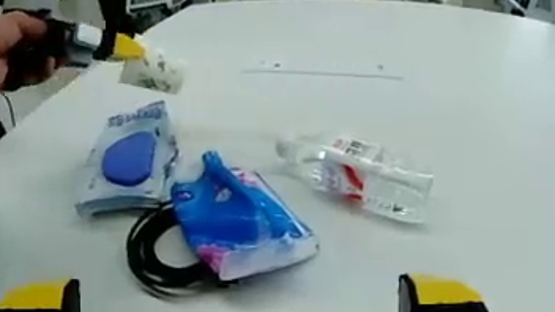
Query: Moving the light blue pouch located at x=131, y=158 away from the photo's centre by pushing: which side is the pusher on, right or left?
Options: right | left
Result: right
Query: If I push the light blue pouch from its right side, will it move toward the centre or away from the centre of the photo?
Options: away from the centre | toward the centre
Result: away from the centre
